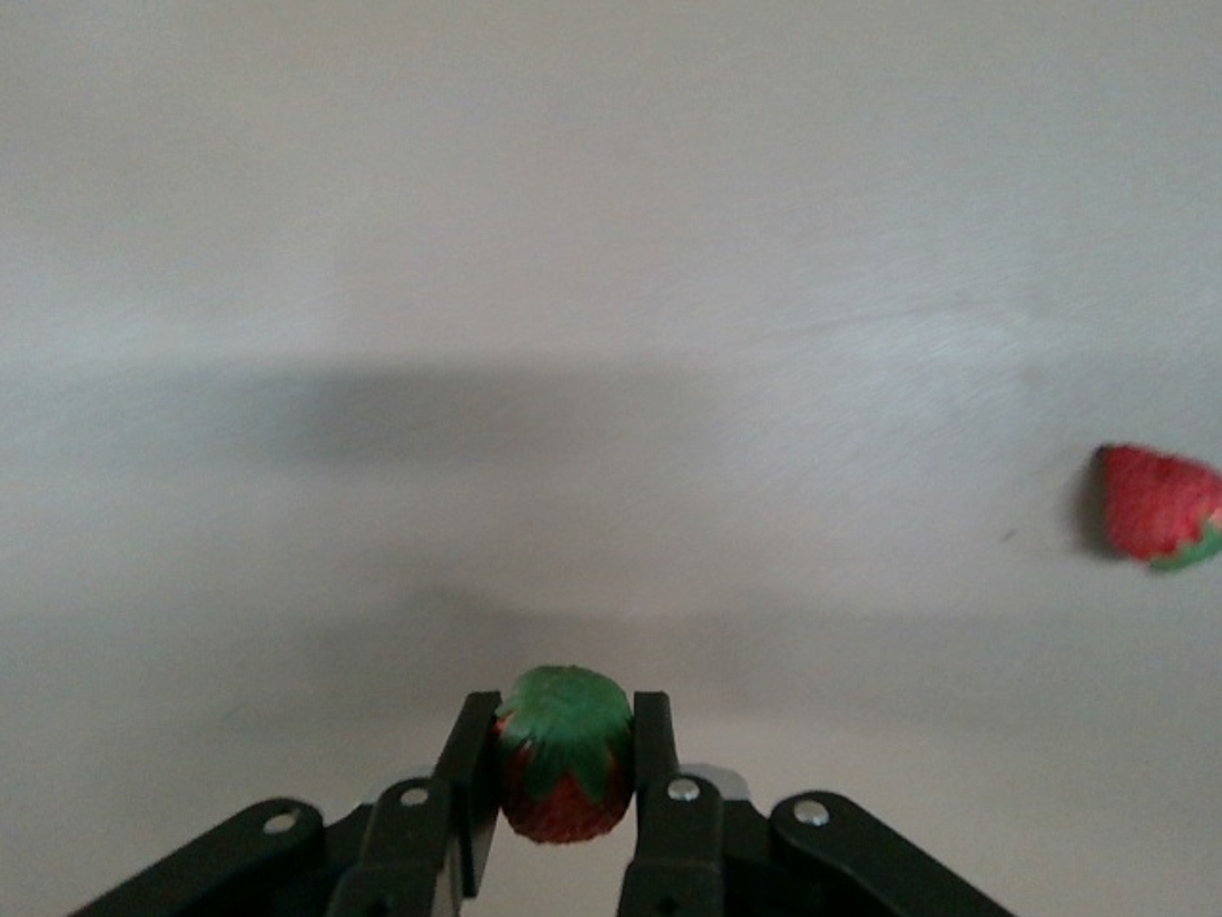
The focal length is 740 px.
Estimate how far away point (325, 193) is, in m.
0.214
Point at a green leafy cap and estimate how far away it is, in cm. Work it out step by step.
Location: (566, 757)
Edges: (502, 731), (630, 735)
Apparent size = sqrt((630 - 502)**2 + (735 - 731)**2) = 128 px
Real size ~ 2.4 cm
Distance from the camera = focal length * real size / apparent size = 740 * 2.4 / 128 = 13.9 cm
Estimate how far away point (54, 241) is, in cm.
21.8
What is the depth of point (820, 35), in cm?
20.5
